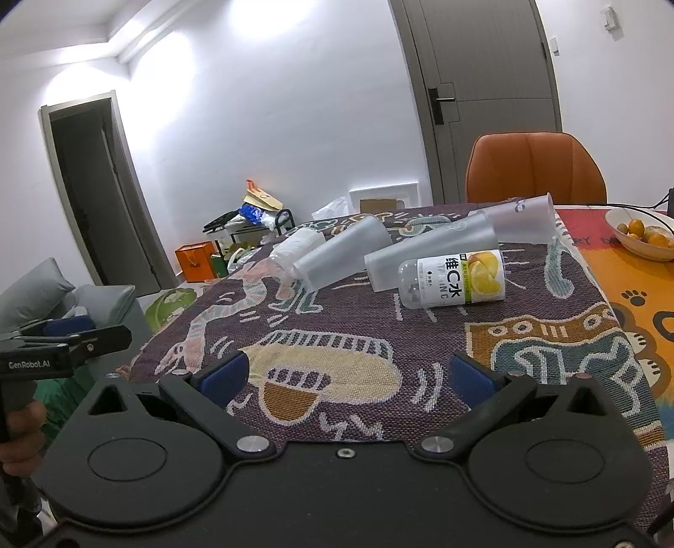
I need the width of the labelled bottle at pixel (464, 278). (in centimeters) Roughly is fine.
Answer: roughly 6cm
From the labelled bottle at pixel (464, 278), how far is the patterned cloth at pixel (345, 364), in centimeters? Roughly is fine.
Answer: About 16cm.
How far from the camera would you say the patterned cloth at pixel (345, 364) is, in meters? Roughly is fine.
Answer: The depth is 0.33m.
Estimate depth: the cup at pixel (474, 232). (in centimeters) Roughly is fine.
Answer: 39cm, roughly.
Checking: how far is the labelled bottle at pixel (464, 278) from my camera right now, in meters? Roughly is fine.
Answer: The depth is 0.34m.
